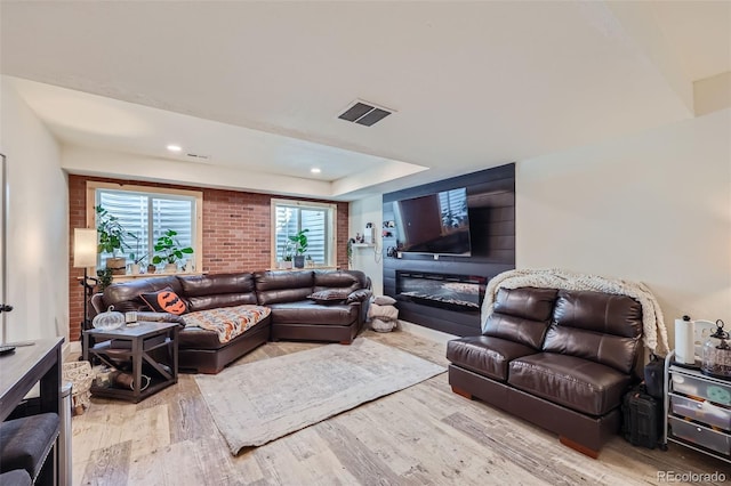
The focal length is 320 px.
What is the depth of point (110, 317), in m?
2.86
